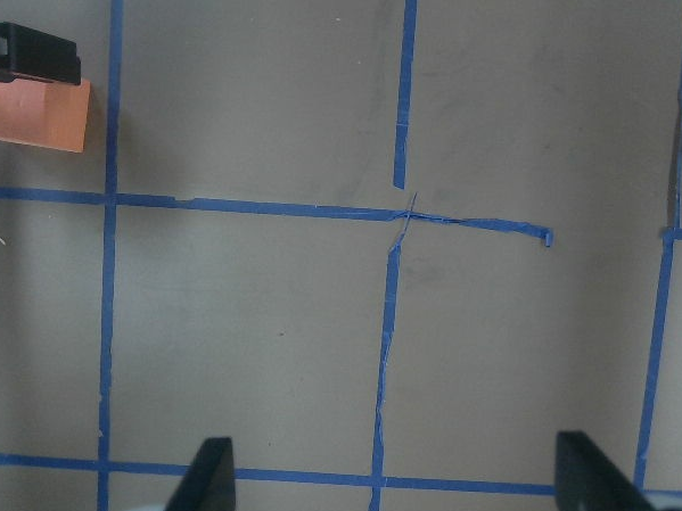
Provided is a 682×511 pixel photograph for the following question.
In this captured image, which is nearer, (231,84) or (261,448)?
(231,84)

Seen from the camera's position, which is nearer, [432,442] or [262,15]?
[262,15]

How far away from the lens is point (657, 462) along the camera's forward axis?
469 mm

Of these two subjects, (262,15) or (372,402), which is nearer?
(262,15)

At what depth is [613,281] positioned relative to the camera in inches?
17.86

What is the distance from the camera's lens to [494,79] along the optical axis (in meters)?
0.438

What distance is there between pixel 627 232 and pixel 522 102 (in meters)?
0.144

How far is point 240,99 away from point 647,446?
1.540 feet

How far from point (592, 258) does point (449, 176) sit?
14.4 centimetres

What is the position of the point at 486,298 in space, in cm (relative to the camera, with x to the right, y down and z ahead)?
(12.6, 3.8, 45.6)

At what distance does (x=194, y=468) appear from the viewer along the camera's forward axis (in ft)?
0.418

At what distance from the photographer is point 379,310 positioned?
18.03 inches

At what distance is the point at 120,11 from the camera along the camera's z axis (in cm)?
43.7

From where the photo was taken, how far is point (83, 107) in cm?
43.7

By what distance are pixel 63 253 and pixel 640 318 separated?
503mm

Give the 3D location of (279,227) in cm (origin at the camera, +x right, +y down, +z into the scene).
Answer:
(-5.2, -2.4, 45.2)

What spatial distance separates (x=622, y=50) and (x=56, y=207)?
0.494m

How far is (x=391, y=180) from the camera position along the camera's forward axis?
0.448 metres

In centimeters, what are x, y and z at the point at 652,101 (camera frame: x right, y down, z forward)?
(26.2, -12.9, 43.9)

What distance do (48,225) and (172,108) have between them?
5.76 inches

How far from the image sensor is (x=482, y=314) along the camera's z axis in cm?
45.7
